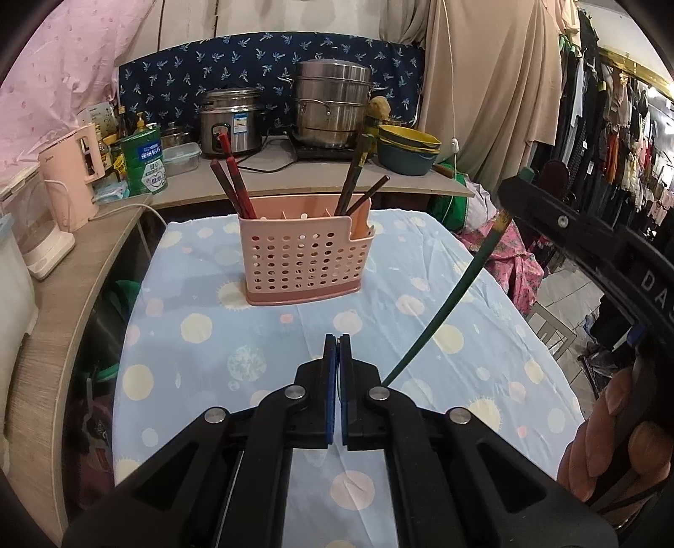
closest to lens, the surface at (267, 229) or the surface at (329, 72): the surface at (267, 229)
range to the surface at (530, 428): 24.9 centimeters
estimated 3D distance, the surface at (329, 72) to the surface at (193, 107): 66.8 centimeters
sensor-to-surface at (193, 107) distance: 85.6 centimeters
